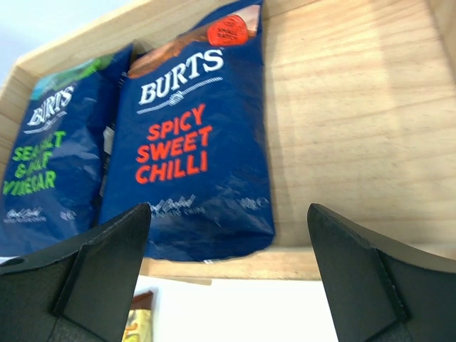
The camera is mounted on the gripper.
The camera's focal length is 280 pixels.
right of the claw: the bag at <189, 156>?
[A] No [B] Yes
[A] No
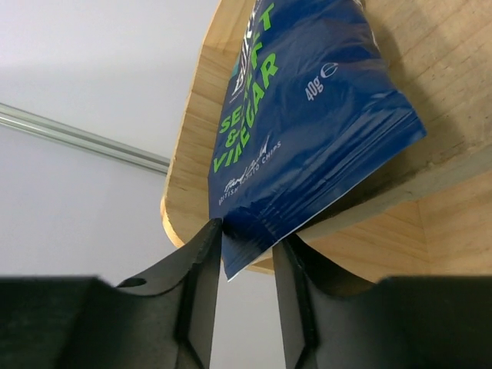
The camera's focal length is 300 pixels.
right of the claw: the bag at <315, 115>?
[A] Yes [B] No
[A] Yes
